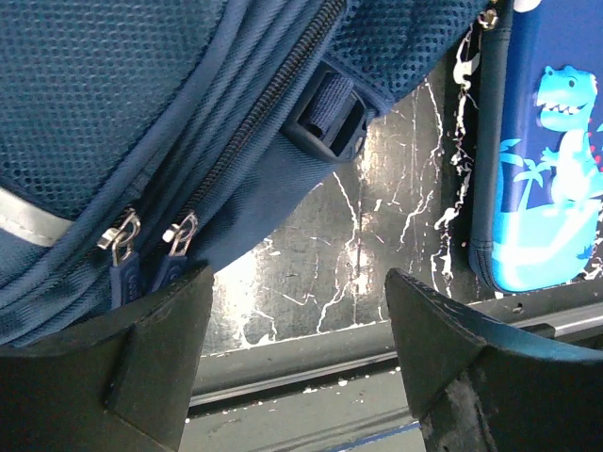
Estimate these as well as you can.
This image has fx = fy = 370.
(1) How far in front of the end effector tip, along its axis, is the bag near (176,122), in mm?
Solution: 6 mm
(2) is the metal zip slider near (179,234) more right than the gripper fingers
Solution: no
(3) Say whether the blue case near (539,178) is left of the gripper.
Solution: no
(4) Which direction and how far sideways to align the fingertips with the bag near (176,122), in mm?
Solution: 33 mm left
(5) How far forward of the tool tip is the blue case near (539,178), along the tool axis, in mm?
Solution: 100 mm
